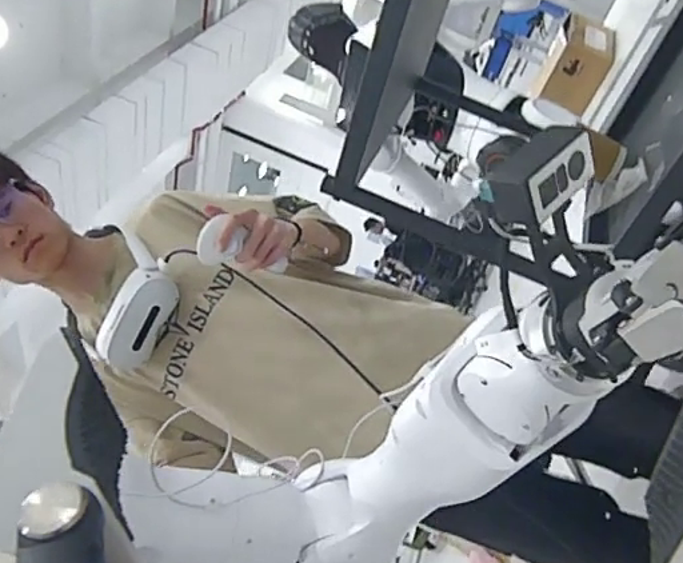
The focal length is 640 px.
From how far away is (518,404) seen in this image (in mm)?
464

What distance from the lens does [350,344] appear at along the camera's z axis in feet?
3.08

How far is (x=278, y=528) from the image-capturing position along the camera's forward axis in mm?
636

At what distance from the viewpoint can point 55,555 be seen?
0.08 m

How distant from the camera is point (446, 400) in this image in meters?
0.51

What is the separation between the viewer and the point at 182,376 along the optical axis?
94.3 cm

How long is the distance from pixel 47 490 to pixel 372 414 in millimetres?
815

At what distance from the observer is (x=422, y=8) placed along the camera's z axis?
2.175ft

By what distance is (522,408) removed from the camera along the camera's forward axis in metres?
0.47

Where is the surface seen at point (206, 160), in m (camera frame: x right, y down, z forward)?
(-1.035, -0.863, 4.927)

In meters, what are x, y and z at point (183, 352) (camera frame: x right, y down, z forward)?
(-0.227, 0.106, 0.953)

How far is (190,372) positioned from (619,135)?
67.4cm

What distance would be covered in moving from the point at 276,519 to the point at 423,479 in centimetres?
16.2

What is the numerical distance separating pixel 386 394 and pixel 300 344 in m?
0.14

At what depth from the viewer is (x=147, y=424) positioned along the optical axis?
95.6 cm

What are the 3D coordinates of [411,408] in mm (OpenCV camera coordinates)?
(56, 113, 557)
